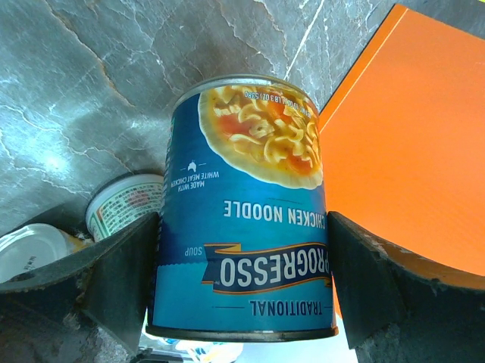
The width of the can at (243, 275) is 6.8 centimetres.
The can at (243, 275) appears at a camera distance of 9.5 centimetres.
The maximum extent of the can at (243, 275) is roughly 9.9 centimetres.
